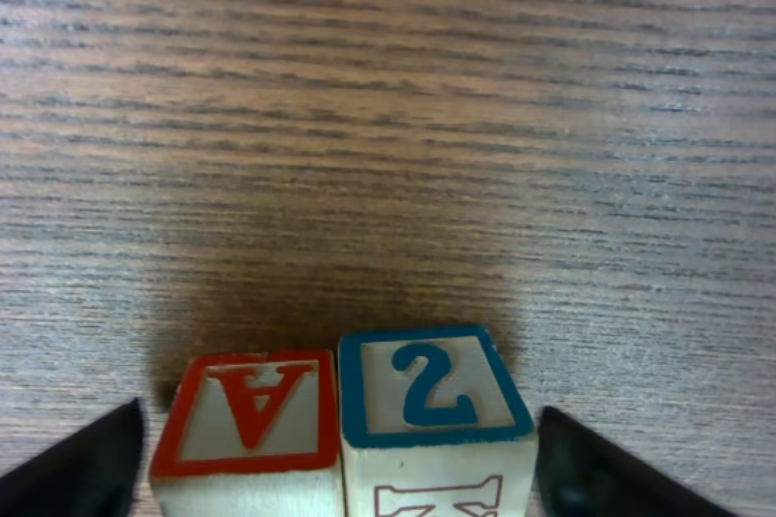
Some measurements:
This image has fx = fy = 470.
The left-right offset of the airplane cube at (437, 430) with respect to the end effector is 1.6cm right.
